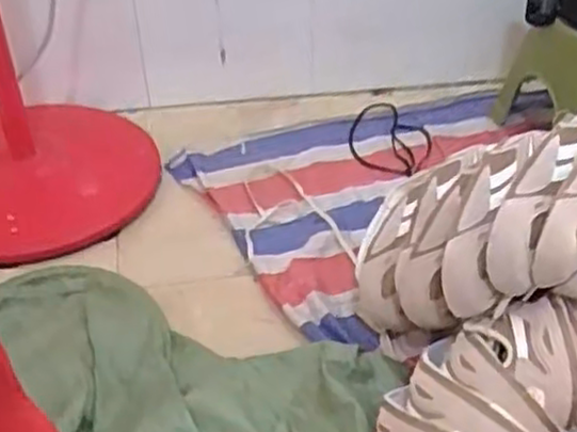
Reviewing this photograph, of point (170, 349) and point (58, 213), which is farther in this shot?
point (58, 213)

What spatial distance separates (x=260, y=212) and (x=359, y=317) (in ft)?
1.02

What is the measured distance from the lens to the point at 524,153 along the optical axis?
0.81 m

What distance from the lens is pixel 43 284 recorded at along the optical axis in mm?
1155

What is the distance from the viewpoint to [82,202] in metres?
1.41

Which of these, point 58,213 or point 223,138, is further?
point 223,138

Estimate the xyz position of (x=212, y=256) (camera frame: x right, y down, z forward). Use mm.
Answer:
(-115, 63, 1206)

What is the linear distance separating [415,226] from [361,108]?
69.1 centimetres

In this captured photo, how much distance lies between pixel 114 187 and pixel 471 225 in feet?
2.58

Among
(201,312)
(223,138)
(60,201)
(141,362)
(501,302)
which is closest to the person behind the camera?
(501,302)

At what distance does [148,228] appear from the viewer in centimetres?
128.5

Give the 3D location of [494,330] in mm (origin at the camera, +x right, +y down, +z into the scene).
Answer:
(220, 122, 822)

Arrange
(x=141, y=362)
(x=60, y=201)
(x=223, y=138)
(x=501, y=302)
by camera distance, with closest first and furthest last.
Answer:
(x=501, y=302), (x=141, y=362), (x=60, y=201), (x=223, y=138)

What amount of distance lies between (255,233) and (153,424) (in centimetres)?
43.4

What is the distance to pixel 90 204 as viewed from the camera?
1420mm

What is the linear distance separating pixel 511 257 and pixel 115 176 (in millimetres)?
863

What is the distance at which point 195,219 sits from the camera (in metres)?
1.29

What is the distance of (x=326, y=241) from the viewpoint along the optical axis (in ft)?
4.03

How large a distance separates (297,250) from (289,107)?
1.705 ft

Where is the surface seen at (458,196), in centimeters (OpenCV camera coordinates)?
(18.6, -2.1, 85.3)

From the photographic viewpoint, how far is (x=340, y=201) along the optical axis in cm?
134.3

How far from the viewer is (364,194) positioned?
52.90 inches

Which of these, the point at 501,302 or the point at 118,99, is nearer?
the point at 501,302
